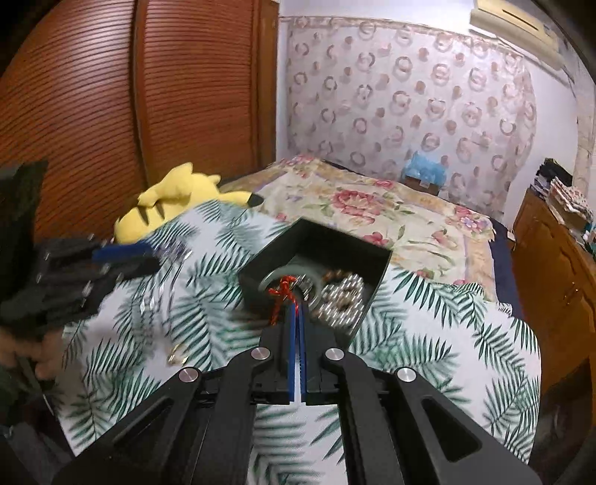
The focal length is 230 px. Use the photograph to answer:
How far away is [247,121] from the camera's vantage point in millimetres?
1161

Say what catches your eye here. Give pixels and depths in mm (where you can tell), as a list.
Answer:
- black jewelry box (337, 243): 288 mm
- red cord bracelet (282, 297)

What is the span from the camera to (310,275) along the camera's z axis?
0.266 meters

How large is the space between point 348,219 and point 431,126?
1351 mm

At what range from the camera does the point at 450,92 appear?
118.1 cm

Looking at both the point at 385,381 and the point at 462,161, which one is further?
the point at 462,161

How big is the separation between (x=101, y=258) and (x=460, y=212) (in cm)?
146.1

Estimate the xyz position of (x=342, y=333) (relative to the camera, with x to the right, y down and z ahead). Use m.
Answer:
(0.037, 0.067, 0.177)

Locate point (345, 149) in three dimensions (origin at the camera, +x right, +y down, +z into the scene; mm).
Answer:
(449, -957, 1962)

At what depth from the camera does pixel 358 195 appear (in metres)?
1.147

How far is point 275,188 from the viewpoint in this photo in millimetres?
1097

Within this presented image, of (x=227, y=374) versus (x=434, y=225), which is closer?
(x=227, y=374)

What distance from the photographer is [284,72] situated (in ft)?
5.835

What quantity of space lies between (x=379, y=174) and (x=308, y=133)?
0.796 meters

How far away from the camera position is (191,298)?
10.50 inches

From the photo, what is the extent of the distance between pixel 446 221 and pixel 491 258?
314 mm

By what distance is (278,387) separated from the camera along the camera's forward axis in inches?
2.69

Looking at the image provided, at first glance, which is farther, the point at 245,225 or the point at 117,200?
the point at 117,200
